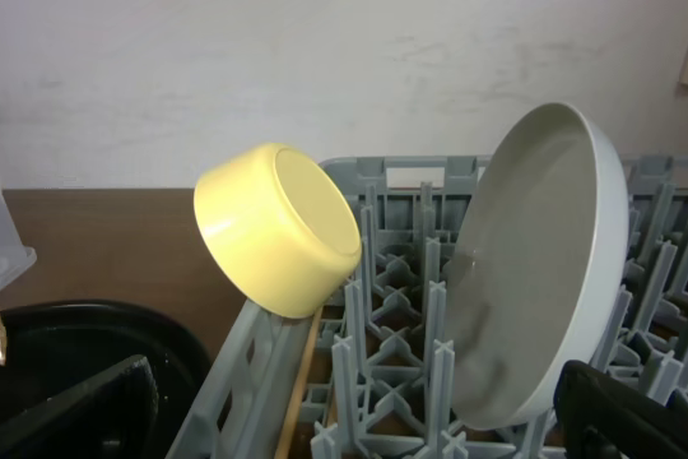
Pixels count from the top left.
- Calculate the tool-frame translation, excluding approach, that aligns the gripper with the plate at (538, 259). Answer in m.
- Right 0.109 m, down 0.045 m
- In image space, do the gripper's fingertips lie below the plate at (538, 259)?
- Yes
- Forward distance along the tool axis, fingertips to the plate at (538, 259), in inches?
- Approx. 5.5 in
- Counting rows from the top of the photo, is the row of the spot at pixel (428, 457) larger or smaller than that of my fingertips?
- Larger
